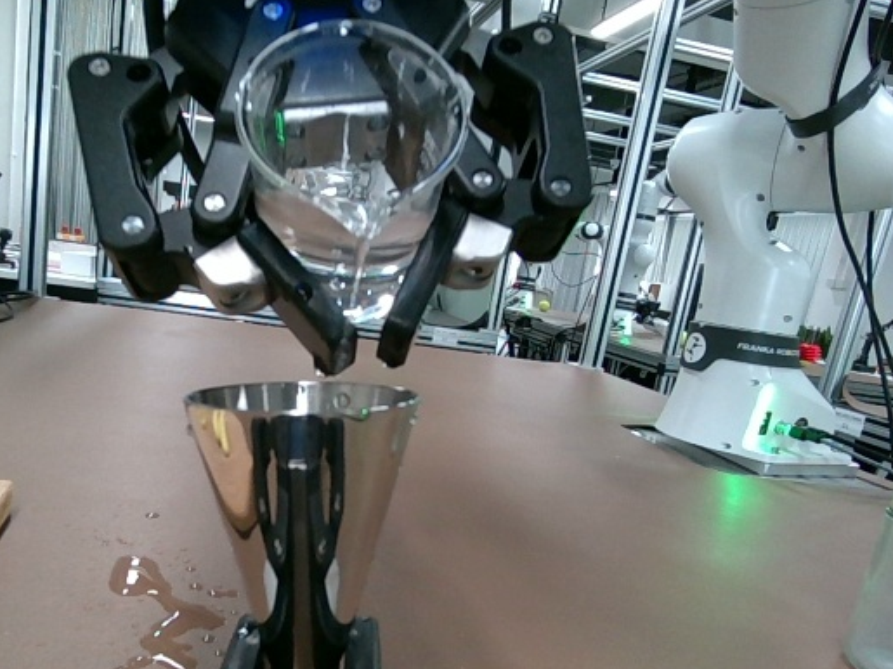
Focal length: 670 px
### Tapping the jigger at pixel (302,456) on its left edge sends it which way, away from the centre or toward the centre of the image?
toward the centre

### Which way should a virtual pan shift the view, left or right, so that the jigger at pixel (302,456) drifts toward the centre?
left

